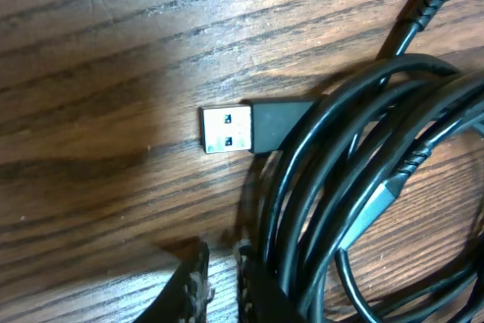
[INFO] the silver USB plug grasp width: 1.4 cm
[INFO] the silver USB plug depth estimate: 8.6 cm
